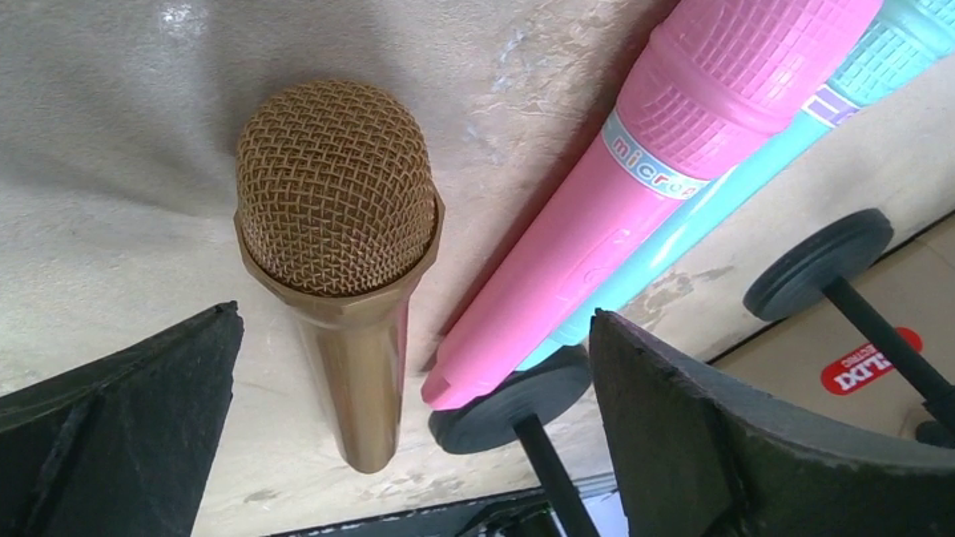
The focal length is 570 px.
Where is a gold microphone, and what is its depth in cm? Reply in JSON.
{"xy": [341, 212], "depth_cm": 11.1}
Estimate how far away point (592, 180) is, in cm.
17.9
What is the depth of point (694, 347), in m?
0.466
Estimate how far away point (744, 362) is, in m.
0.504
